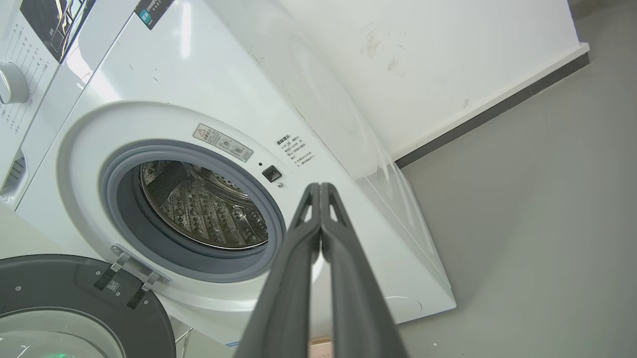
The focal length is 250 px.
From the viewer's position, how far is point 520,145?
0.71 m

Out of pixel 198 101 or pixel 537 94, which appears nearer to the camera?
pixel 198 101

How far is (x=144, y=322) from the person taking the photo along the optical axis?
1.619 ft

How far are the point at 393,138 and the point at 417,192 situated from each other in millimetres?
237

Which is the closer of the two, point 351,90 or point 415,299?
point 415,299

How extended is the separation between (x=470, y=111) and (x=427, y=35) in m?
0.30

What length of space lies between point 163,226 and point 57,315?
231 millimetres

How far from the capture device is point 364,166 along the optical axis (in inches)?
17.09

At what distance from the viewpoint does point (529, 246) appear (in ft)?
1.66

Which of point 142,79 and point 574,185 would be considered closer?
point 142,79

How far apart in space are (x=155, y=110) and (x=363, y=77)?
2.323 feet

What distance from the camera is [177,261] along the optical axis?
0.53 metres

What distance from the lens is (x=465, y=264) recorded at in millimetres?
574

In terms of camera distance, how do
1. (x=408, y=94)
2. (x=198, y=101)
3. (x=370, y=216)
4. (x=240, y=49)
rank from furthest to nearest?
(x=408, y=94), (x=370, y=216), (x=198, y=101), (x=240, y=49)

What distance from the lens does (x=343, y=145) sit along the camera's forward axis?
1.275ft

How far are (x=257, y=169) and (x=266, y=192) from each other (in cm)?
4.4

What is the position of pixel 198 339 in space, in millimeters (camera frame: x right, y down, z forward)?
(-520, 718, 1057)

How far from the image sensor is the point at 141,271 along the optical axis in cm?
52.2

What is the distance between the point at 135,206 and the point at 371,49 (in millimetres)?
805

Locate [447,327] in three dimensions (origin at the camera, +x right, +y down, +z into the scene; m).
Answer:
(0.277, 0.317, 0.504)

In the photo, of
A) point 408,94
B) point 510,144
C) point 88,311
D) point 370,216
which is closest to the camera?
point 370,216

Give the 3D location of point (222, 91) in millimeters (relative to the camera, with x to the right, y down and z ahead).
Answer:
(-111, -103, 289)

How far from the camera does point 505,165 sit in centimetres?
69.4
